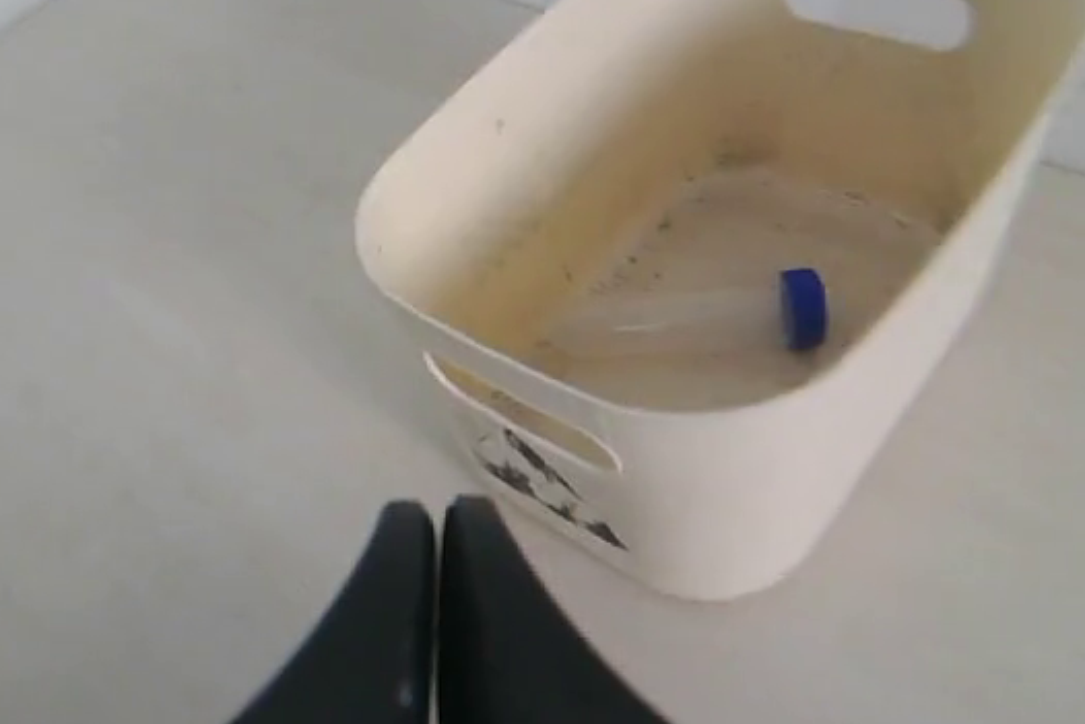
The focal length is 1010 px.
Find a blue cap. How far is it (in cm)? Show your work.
Pixel: (805, 318)
Edge pixels: (802, 268), (807, 348)
Span in pixels = √((807 − 802)² + (348 − 268)²) = 80 px
True span ≈ 3.5 cm
Distance from the camera = focal length × true span / span in pixels = 1010 × 3.5 / 80 = 44.2 cm
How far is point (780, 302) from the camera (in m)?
0.454
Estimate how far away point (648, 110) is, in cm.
47.3
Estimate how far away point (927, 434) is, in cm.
41.1
